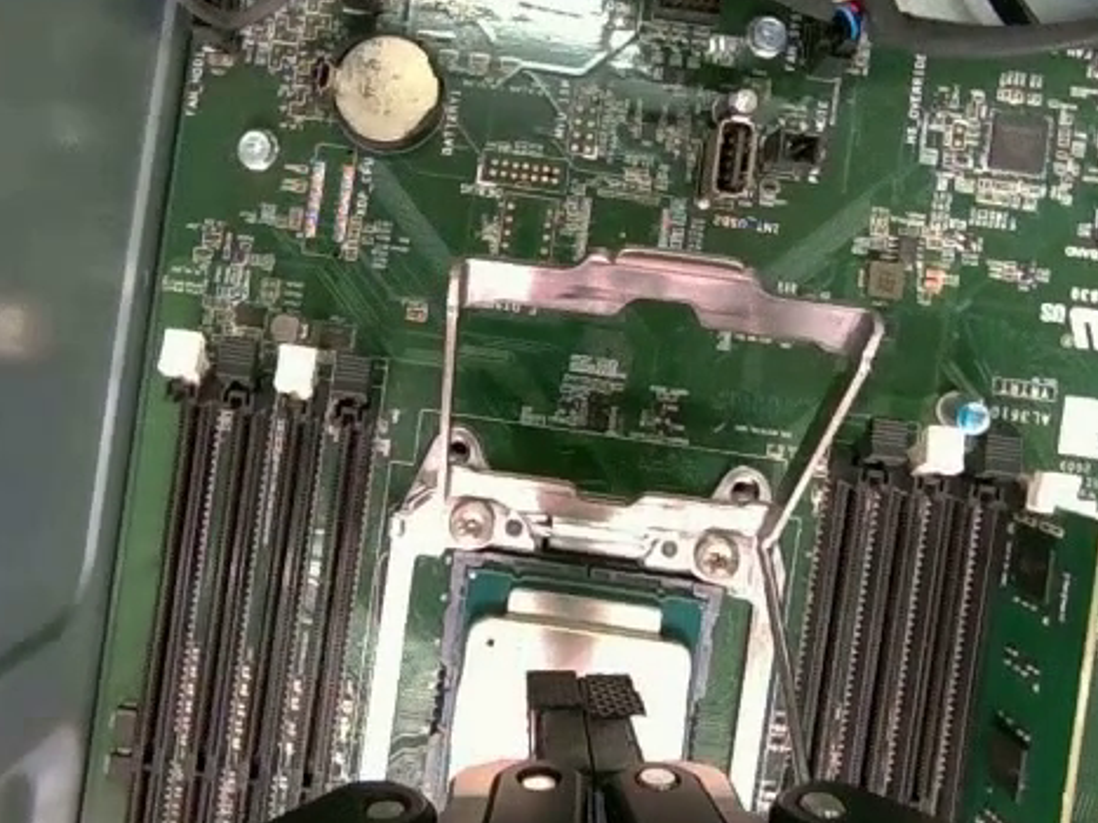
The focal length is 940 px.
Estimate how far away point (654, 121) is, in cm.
18.0
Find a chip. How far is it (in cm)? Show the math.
Location: (1016, 137)
Edges: (988, 140), (1046, 148)
Size in pixels = √((1046 − 988)² + (148 − 140)²) = 59 px
True size ≈ 1.2 cm
Distance from the camera = focal length × true size ÷ size in pixels = 940 × 1.2 ÷ 59 = 19.1 cm
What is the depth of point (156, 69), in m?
0.17
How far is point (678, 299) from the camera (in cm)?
17.9
